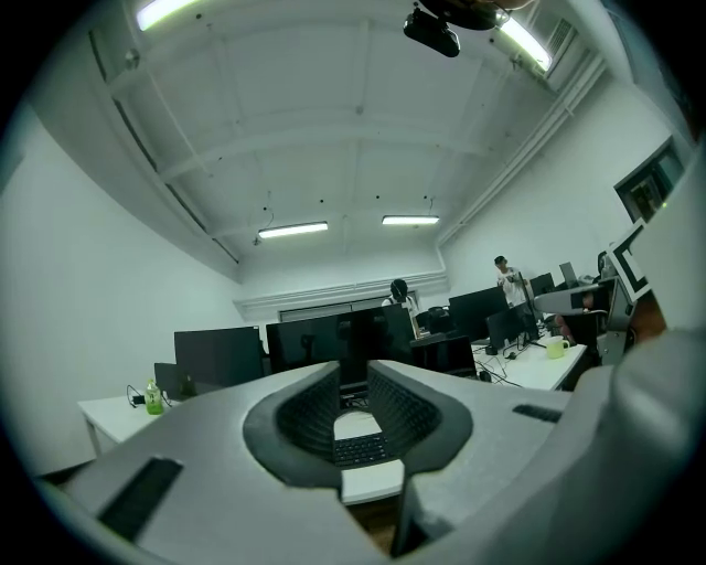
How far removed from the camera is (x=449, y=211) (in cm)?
358.5

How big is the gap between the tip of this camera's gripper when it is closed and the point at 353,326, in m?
0.61

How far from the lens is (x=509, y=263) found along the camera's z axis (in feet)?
8.19

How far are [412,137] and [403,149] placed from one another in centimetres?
31.2

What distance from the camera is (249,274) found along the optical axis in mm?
3872

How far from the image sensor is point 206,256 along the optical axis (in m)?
2.65

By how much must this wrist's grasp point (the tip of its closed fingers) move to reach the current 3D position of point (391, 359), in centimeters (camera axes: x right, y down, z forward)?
(15.0, 29.0, 57.1)

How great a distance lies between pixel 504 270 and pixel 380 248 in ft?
9.31

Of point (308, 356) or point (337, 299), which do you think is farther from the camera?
point (337, 299)

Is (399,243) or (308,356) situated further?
(399,243)

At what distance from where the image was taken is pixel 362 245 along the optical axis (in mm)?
4260

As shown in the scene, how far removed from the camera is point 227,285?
3.18 metres

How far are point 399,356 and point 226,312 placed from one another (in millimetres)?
3656

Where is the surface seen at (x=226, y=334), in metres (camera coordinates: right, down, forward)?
(-0.628, 0.265, 0.677)

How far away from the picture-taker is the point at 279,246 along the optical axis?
3.90 meters

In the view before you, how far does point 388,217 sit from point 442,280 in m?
2.75

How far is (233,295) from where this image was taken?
3.33 meters

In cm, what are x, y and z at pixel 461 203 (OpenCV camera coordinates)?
(258.3, -187.9, 342.5)

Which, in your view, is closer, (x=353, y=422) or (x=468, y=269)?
(x=353, y=422)

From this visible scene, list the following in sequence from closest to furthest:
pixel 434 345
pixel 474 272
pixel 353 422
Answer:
1. pixel 353 422
2. pixel 434 345
3. pixel 474 272

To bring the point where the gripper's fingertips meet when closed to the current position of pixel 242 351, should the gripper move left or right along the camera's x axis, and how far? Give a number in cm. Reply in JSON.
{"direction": "left", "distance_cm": 53.9}

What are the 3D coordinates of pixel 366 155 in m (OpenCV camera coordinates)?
(0.184, -1.971, 2.238)

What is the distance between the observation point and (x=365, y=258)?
418.6cm

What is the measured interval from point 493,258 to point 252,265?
5.63 meters

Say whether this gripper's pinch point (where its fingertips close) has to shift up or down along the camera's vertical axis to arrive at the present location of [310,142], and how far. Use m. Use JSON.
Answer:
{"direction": "up", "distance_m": 1.974}

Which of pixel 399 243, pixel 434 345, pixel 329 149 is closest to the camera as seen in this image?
pixel 434 345

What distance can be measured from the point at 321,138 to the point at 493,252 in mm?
3660
